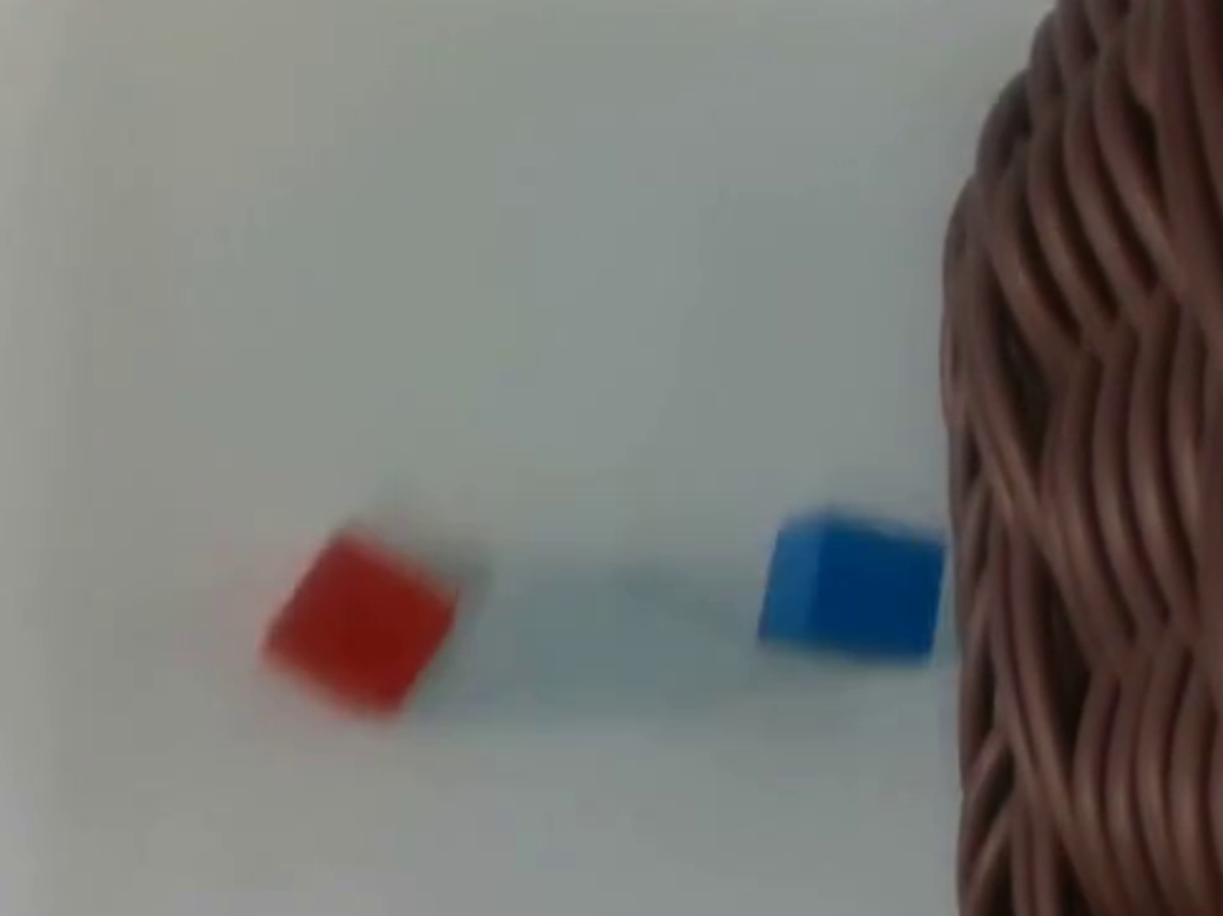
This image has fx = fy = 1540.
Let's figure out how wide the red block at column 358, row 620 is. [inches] I'd put it at 1.2 in.
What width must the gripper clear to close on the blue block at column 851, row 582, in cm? It's about 3.6 cm across.
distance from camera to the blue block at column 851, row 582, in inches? Roughly 12.7 in from the viewpoint.
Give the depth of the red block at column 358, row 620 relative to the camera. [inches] Roughly 11.6 in.
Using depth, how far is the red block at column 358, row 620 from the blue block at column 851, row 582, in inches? My estimate is 4.1 in.
